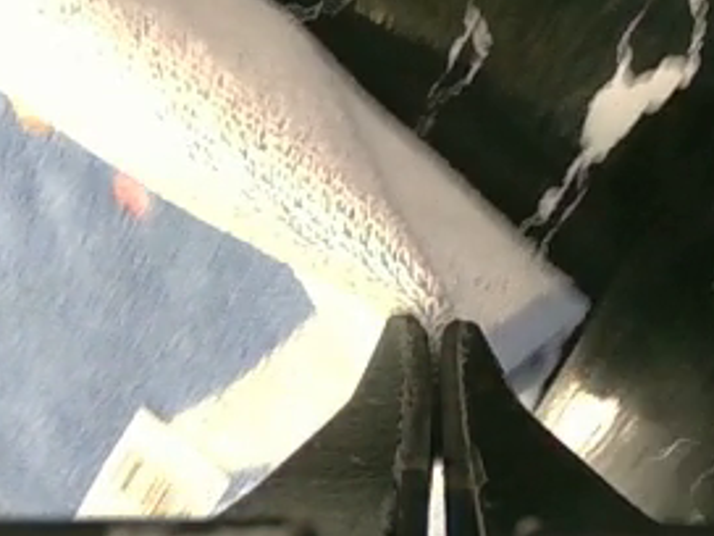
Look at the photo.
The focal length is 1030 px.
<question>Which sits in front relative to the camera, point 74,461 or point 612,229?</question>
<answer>point 612,229</answer>
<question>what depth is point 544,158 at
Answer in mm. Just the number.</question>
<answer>227</answer>
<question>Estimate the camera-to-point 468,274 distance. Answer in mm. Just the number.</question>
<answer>155</answer>
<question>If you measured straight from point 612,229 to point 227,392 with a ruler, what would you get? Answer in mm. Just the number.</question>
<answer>105</answer>
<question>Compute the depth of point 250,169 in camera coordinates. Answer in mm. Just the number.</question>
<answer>156</answer>
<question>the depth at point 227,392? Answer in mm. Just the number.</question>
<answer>263</answer>
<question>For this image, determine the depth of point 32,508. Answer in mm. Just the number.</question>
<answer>289</answer>
